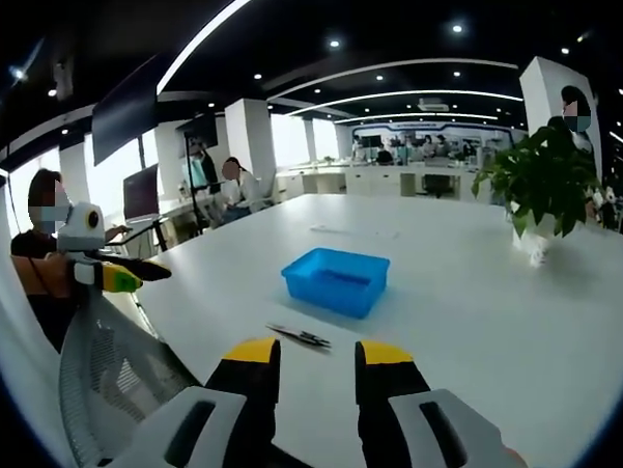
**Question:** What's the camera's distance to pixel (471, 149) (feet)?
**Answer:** 14.1 feet

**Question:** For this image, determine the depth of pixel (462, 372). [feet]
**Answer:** 0.6 feet

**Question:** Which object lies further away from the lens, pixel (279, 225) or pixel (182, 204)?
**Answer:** pixel (182, 204)

